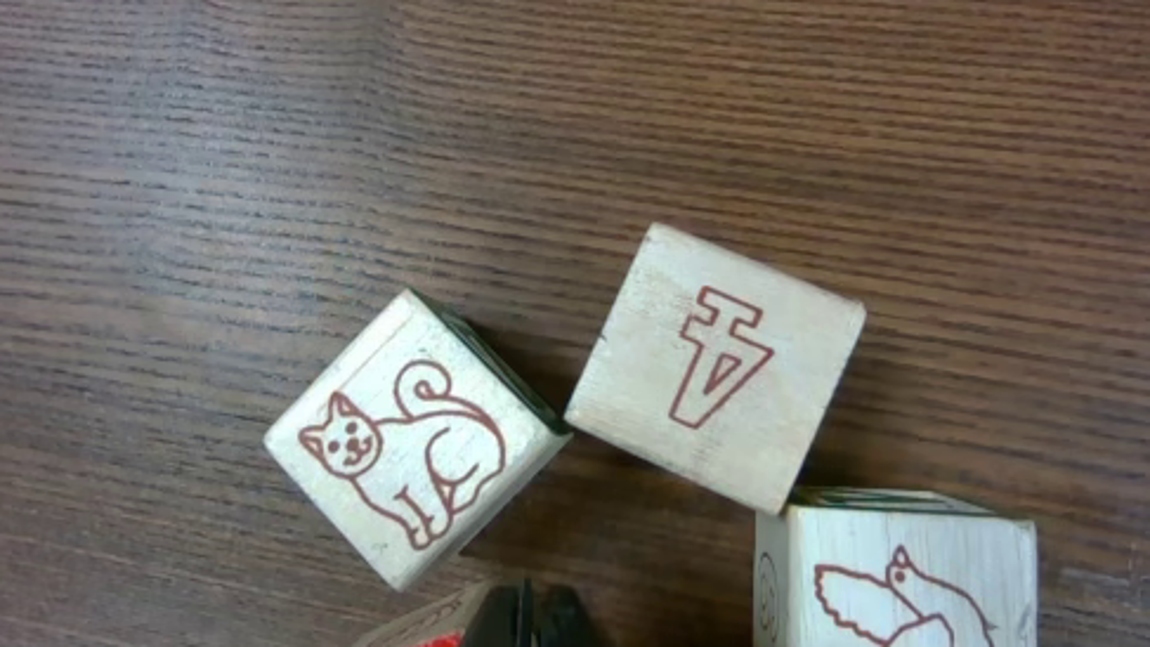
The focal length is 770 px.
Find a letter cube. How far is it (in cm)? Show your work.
Location: (714, 367)
Opposite edges: (607, 315), (822, 413)
Span in pixels = √((822 - 607)² + (413 - 315)²) = 236 px
Actual span ≈ 3.0 cm
Distance from the camera = focal length × actual span / span in pixels = 770 × 3.0 / 236 = 9.8 cm
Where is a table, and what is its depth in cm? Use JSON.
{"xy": [69, 201], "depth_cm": 14.7}
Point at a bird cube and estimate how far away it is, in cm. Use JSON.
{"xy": [896, 615], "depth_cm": 9.4}
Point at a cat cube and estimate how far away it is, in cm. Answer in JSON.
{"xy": [416, 438], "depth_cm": 10.4}
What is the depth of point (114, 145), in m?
0.147
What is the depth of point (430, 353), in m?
0.104
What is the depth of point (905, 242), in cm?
12.6
